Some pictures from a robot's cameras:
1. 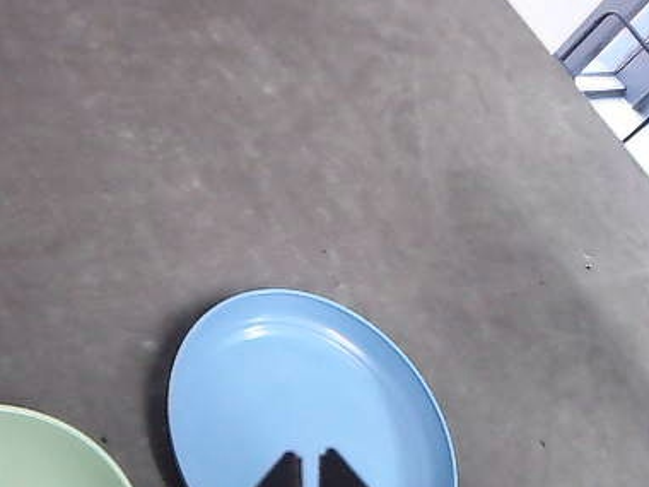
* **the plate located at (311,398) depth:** 49.9 centimetres
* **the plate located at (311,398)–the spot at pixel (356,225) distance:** 19.1 centimetres
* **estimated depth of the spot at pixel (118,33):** 63.6 centimetres
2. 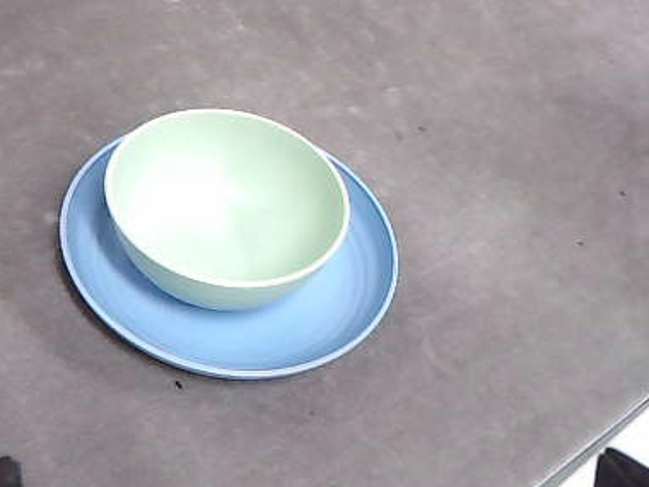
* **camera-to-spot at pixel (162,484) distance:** 37.4 centimetres
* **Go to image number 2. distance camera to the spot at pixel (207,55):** 61.0 centimetres
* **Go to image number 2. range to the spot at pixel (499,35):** 73.6 centimetres
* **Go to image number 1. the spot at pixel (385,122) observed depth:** 77.1 centimetres
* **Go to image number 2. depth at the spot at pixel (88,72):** 56.3 centimetres
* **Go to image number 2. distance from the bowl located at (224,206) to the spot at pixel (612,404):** 27.2 centimetres
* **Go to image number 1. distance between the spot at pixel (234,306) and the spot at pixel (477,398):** 21.9 centimetres
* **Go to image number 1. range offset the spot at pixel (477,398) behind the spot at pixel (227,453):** 15.3 centimetres
